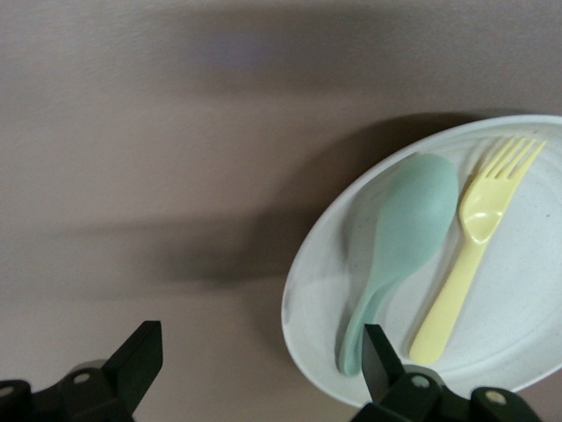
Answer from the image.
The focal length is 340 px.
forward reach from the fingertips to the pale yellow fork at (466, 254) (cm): 2.9
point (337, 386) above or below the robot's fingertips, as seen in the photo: below
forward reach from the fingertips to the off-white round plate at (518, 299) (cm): 5.4
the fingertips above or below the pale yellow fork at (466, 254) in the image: below
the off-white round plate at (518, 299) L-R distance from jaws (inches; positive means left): -6.4
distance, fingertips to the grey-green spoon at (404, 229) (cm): 8.7
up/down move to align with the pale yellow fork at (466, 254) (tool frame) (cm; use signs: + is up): 3.8
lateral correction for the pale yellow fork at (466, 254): right
